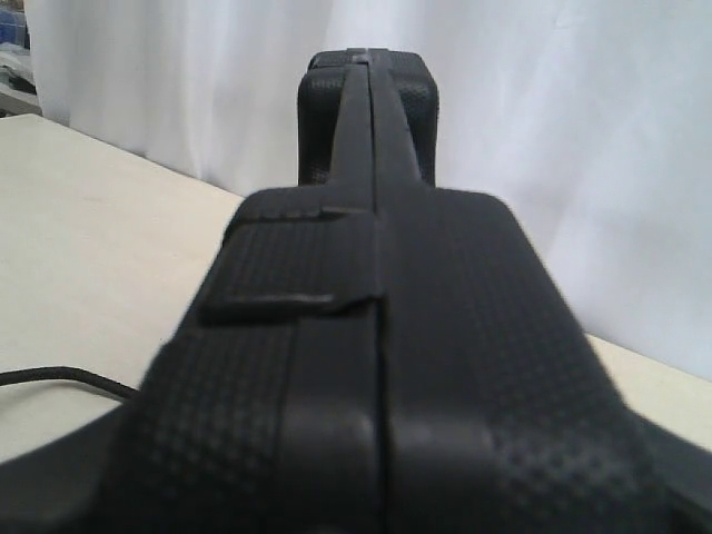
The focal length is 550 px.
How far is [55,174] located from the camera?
22.55 inches

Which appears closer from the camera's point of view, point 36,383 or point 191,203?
point 36,383

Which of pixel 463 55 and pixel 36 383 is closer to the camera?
pixel 36 383

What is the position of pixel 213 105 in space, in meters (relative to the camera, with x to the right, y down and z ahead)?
(-0.154, -0.151, 0.600)

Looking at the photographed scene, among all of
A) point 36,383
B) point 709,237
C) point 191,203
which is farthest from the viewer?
point 191,203

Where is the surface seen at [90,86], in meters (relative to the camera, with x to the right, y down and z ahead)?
(-0.316, -0.189, 0.662)

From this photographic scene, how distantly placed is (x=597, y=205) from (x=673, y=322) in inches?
4.91

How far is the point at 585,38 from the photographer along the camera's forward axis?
43.5 centimetres

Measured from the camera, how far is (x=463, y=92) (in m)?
0.488

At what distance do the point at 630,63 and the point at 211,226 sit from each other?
391 millimetres

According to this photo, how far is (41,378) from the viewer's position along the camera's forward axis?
1.068 ft

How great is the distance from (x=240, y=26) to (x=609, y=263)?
417mm

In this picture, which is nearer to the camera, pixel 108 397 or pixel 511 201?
pixel 108 397

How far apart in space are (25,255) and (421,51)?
0.370 meters

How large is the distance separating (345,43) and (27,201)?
1.080ft

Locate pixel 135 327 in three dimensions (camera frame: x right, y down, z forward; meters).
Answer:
(-0.154, 0.059, 0.387)

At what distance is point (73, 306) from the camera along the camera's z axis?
1.289ft

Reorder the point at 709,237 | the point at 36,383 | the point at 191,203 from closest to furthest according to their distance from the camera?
the point at 36,383 → the point at 709,237 → the point at 191,203

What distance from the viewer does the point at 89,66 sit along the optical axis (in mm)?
650

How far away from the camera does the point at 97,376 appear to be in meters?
0.331

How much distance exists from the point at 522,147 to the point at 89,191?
1.378 ft

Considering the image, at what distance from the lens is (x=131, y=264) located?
0.456m

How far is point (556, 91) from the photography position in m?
0.457
